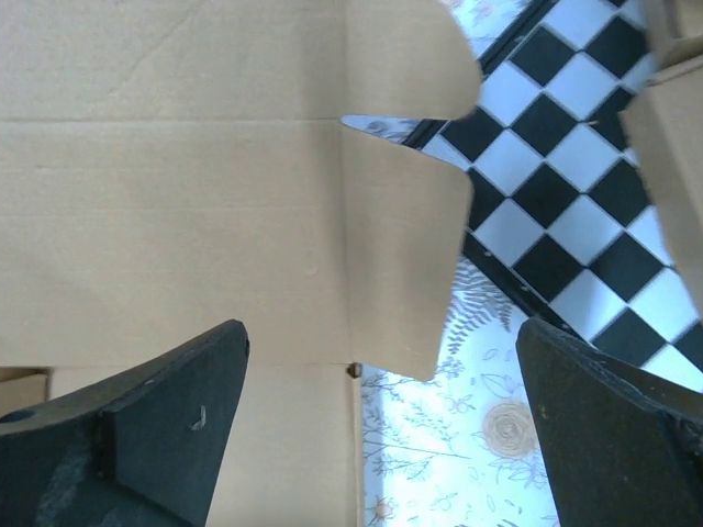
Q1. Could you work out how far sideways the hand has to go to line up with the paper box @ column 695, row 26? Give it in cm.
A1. Looks like 17.5 centimetres right.

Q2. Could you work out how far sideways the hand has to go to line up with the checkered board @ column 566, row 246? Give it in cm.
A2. Looks like 12.6 centimetres right.

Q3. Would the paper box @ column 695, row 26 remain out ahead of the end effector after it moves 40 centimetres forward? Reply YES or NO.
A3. NO

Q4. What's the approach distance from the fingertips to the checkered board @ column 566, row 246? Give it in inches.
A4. The checkered board @ column 566, row 246: 5.5 inches.

